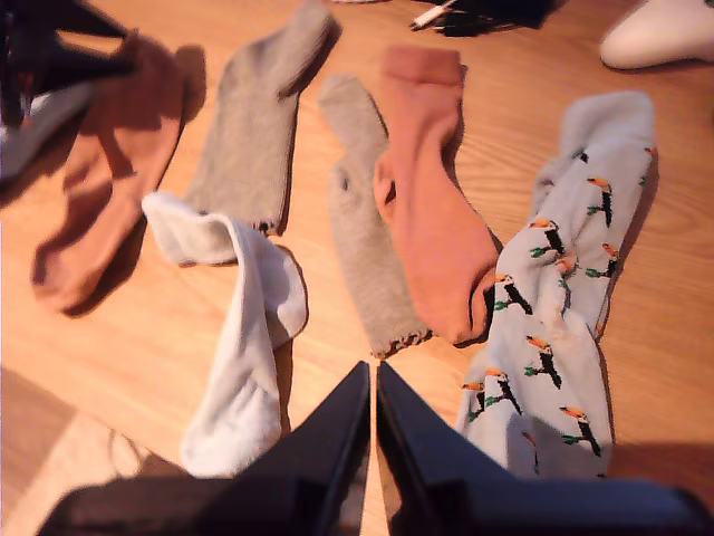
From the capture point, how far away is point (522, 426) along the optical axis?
10.60 inches

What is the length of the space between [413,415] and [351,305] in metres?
0.26

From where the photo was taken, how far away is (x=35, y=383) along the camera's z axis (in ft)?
1.18

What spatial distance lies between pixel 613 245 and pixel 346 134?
21.3 cm

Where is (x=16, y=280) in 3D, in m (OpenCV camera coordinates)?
(-0.274, 0.008, 0.399)

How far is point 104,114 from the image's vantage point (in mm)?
421

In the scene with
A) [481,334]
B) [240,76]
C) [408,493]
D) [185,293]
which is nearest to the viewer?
[408,493]

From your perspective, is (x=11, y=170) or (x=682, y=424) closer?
(x=682, y=424)

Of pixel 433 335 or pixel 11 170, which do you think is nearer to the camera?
pixel 433 335

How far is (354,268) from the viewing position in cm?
36.1

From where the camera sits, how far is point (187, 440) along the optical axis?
298 mm

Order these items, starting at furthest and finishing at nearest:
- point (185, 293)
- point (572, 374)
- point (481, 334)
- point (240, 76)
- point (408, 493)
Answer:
point (240, 76) > point (185, 293) > point (481, 334) > point (572, 374) > point (408, 493)

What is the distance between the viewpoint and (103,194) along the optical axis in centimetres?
40.9

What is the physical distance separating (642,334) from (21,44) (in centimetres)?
44.8

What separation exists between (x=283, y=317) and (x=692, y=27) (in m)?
0.37

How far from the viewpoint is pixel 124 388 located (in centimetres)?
35.0

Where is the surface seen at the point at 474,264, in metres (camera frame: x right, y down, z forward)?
(0.069, -0.004, 0.316)

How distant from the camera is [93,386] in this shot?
13.91 inches

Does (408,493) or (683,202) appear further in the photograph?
(683,202)

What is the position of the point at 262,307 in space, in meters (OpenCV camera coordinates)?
(-0.065, 0.024, 0.324)

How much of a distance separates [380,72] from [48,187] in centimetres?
30.4

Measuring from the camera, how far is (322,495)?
0.07m

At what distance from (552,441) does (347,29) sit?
1.279 ft
